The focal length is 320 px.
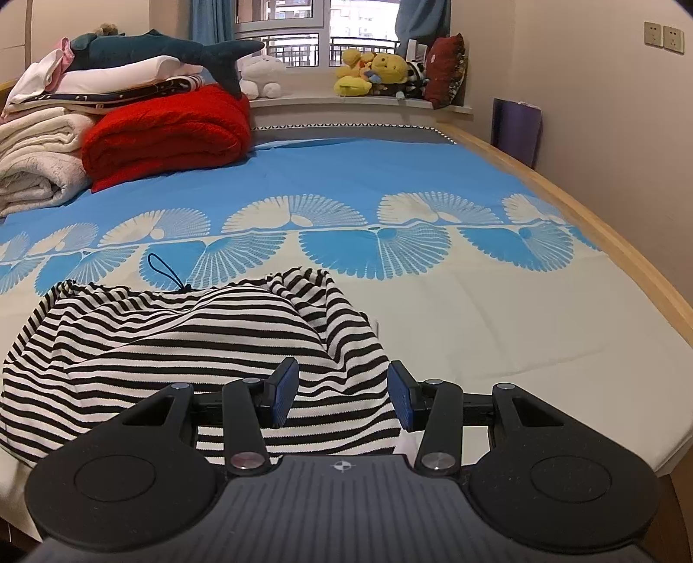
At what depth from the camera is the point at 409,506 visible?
0.04 metres

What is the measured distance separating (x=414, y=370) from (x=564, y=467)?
0.28 m

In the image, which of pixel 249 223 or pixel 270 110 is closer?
pixel 249 223

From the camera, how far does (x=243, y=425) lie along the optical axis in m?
0.07

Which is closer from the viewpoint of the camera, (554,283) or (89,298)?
(89,298)

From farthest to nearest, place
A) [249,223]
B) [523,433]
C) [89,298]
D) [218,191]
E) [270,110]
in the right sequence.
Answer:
[270,110], [218,191], [249,223], [89,298], [523,433]

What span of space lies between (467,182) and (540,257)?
34.7 cm

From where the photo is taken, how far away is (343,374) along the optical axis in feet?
0.94

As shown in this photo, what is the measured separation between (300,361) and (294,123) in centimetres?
126.7

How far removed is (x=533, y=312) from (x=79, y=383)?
1.819ft

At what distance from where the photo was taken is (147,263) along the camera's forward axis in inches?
19.28

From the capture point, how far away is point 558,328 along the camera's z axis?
36.7 cm

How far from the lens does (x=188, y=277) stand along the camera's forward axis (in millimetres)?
457

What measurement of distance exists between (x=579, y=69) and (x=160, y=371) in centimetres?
147.4

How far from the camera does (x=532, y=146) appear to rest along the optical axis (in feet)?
3.61

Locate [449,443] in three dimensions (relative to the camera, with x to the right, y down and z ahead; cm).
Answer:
(2.3, 3.3, 6.3)

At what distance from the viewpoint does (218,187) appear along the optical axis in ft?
2.46

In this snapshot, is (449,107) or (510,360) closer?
(510,360)

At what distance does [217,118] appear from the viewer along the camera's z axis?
0.79 meters

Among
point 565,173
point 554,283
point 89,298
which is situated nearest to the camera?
point 89,298

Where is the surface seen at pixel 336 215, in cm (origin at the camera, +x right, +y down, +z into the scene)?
(-1.3, -14.4, 60.8)

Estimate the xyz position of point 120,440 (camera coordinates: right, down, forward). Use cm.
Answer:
(-5.0, 3.3, 5.4)

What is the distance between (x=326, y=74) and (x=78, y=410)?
178.2 centimetres
